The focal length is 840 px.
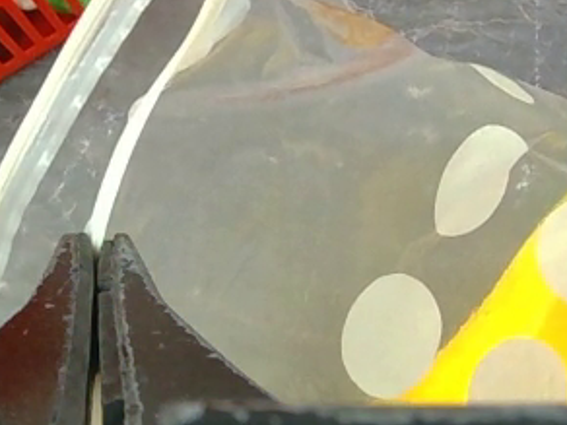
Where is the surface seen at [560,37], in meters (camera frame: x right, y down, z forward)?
(0.125, -0.082, 0.418)

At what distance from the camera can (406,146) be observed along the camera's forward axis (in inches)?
9.40

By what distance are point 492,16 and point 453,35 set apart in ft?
0.068

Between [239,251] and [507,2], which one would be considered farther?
[507,2]

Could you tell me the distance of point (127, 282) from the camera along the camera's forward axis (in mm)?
115

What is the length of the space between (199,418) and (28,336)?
0.210 ft

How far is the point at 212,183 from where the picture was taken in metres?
0.181

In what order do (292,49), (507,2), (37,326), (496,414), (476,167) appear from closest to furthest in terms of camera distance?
(496,414) < (37,326) < (292,49) < (476,167) < (507,2)

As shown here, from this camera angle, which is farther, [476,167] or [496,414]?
[476,167]

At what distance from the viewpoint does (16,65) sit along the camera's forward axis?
1.509ft

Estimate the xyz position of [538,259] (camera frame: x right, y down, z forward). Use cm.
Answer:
(7.2, 1.3, 26.7)

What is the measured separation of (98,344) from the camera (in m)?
0.101

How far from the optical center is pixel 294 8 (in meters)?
0.200

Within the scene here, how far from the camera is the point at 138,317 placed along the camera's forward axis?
102mm

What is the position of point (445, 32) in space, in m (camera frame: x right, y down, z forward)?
(0.077, -0.089, 0.431)

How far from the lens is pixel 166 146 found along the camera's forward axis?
0.163 meters

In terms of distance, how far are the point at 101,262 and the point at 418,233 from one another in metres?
0.132

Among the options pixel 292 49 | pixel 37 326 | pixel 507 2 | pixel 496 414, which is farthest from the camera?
pixel 507 2

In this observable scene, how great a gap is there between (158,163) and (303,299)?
0.209 feet

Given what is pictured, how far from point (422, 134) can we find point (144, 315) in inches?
6.09

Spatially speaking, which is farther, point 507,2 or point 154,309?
point 507,2

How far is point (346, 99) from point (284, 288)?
5.1 cm

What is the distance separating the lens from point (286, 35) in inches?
7.73
